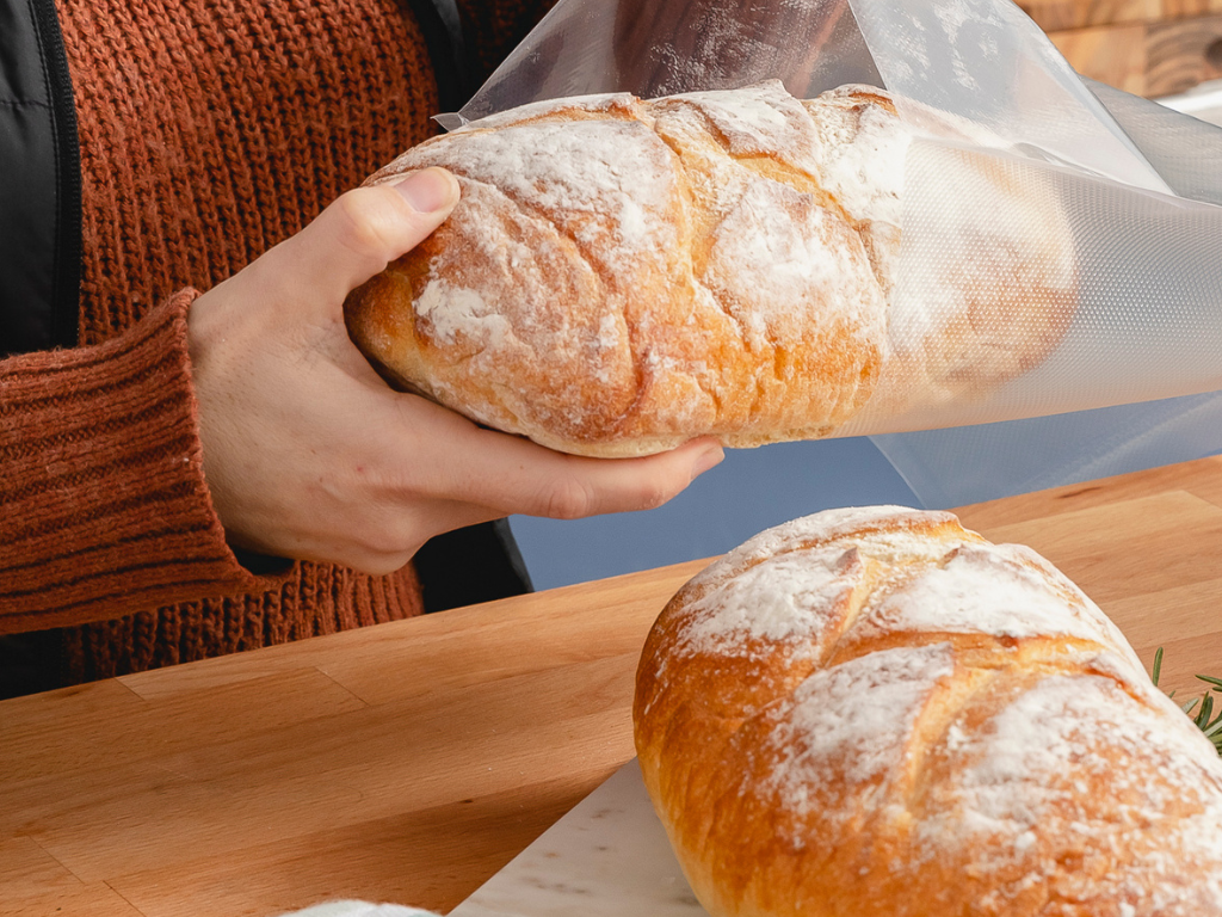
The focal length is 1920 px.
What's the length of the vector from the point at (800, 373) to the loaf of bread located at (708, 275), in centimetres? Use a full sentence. The distance of the point at (800, 373) from the loaf of bread located at (708, 275) is about 4.5 cm.
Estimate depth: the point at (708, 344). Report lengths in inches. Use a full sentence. Seen from the camera, the point at (708, 344) lies at a depth of 24.4 in.
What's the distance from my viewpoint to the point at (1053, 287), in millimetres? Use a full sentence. From the lens, the point at (1053, 287) is about 697 mm away.
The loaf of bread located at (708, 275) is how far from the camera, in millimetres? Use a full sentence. In camera coordinates, the loaf of bread located at (708, 275) has a depth of 624 mm.
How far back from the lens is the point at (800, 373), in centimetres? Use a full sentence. The distance between the lens and the point at (800, 373) is 63.5 cm.
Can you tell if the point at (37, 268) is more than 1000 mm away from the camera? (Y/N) N
